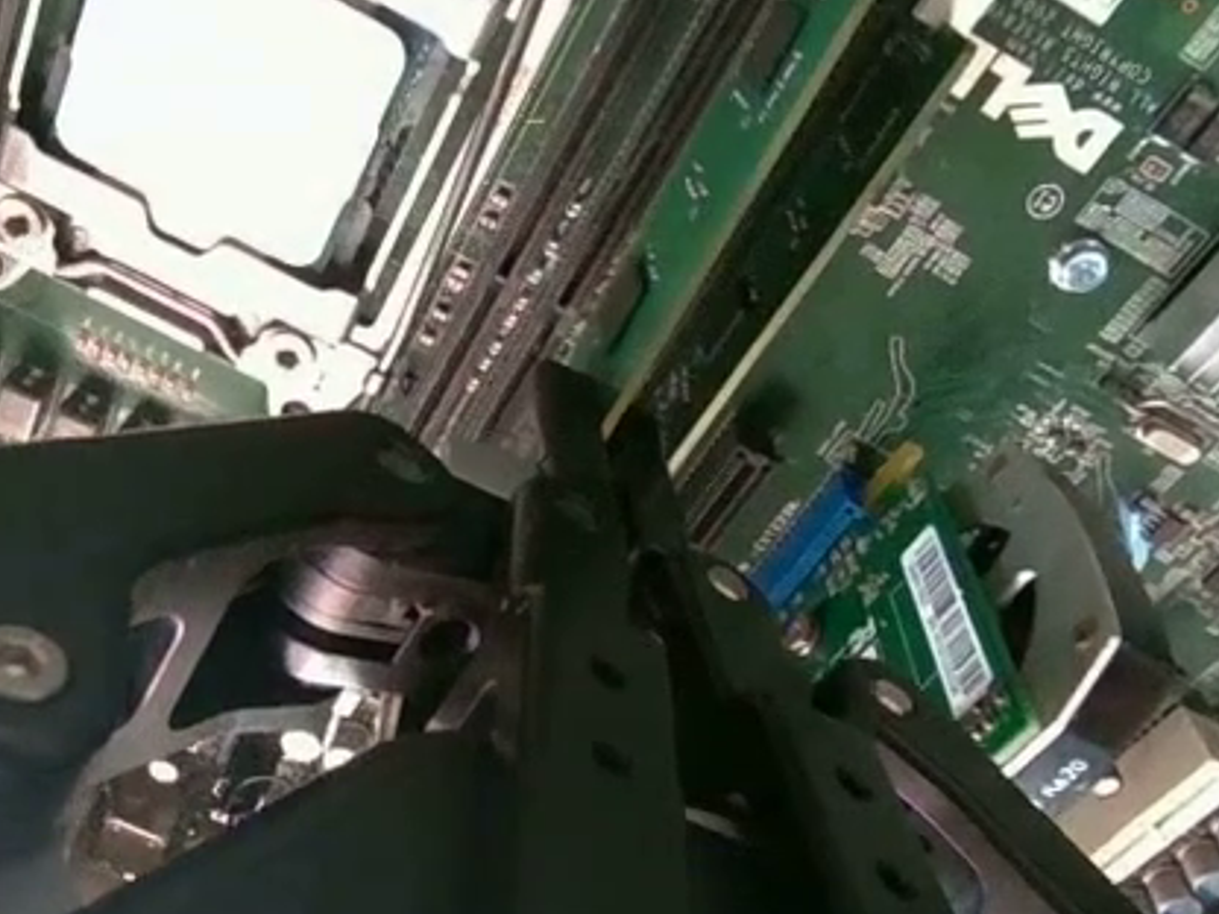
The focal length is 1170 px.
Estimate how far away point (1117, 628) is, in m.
0.127
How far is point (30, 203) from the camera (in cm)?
17.7
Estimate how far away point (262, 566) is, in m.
0.110
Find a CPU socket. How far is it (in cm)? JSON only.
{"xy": [294, 16], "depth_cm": 15.7}
